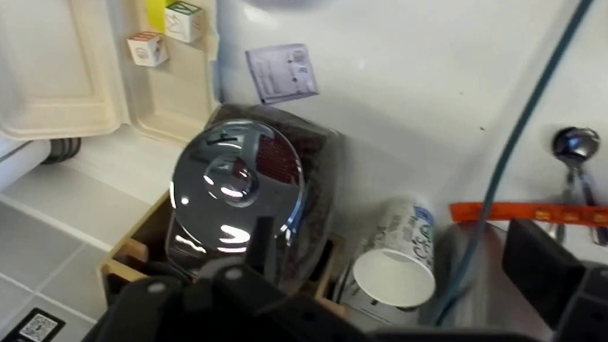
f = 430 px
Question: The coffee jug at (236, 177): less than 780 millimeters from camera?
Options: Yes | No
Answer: Yes

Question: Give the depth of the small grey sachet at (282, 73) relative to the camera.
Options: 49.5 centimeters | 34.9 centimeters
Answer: 49.5 centimeters

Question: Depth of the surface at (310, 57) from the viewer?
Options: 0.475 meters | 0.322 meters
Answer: 0.475 meters

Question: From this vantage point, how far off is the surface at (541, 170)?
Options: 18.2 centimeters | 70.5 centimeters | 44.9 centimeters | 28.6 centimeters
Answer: 44.9 centimeters

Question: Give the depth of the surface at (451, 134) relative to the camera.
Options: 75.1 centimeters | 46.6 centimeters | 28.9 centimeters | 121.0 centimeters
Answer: 46.6 centimeters

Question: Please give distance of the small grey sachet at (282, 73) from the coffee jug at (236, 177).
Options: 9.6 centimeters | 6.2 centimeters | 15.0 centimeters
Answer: 15.0 centimeters

